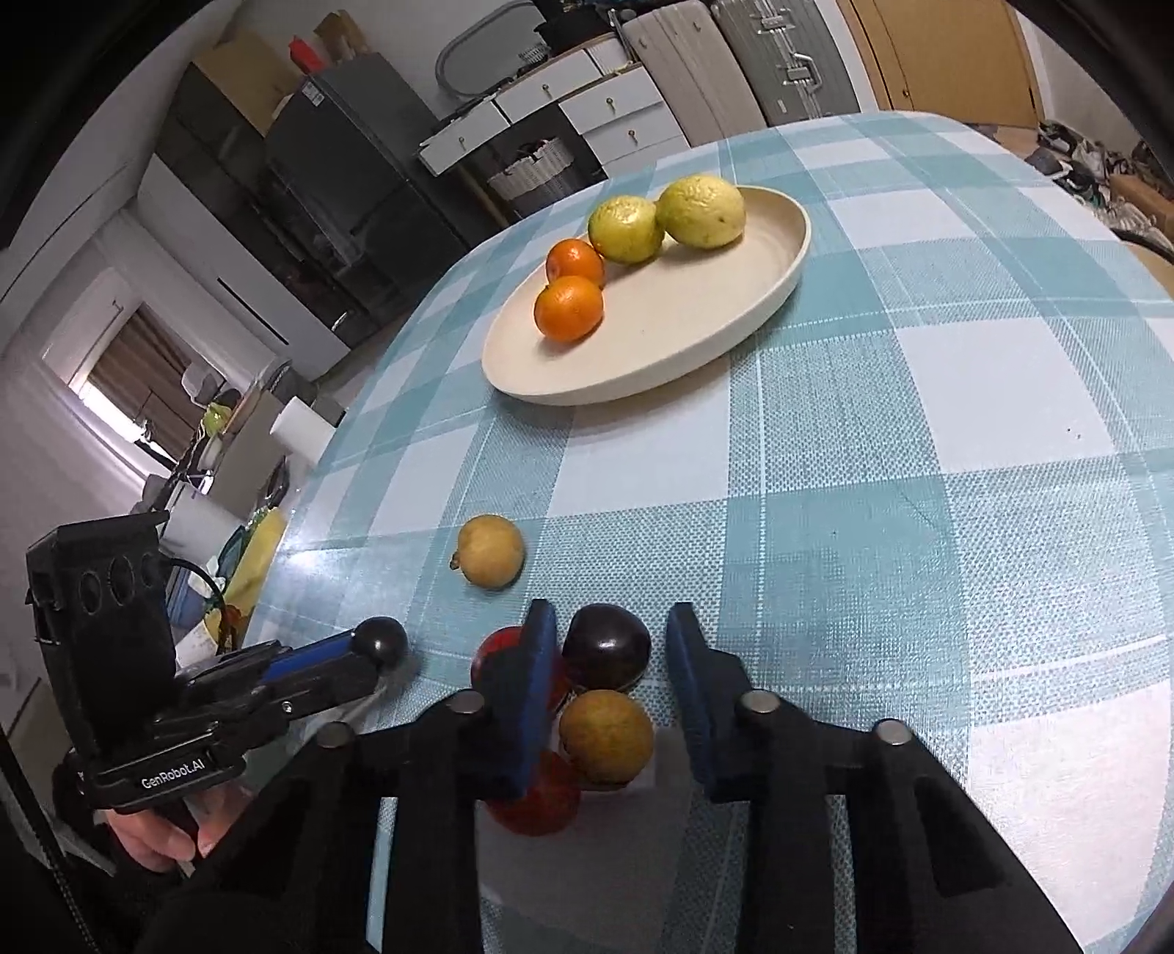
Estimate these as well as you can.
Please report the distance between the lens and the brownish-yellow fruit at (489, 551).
approx. 0.171 m

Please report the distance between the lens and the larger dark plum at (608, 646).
approx. 0.125 m

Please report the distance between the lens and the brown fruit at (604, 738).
approx. 0.108 m

